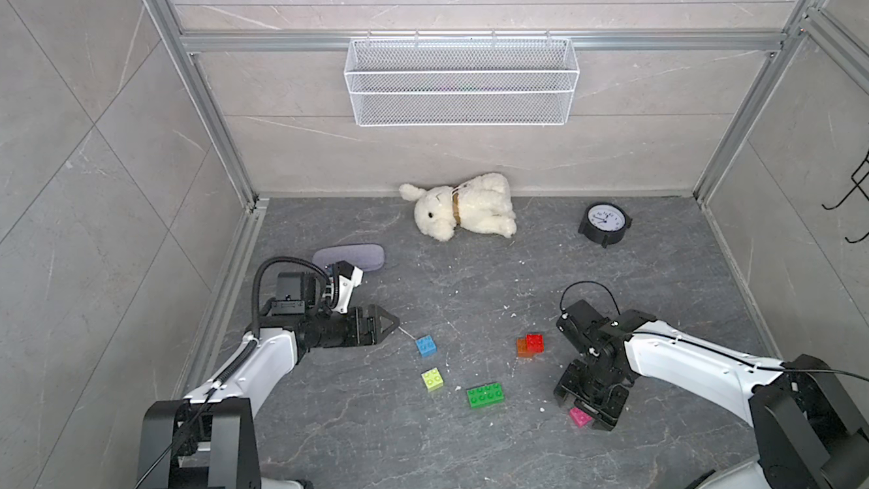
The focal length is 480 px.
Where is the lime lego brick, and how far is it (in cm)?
(433, 378), 90.1 cm
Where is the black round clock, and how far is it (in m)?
(604, 224), 1.136 m
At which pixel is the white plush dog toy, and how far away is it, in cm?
(482, 201), 107.7 cm
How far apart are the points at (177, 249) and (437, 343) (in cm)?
56.4
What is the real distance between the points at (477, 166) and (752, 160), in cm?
63.1
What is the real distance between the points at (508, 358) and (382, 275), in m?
0.334
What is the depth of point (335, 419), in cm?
87.5
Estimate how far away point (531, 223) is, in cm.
117.0
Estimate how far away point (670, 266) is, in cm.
109.1
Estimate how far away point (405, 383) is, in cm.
91.4
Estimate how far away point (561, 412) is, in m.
0.881
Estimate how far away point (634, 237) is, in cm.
115.0
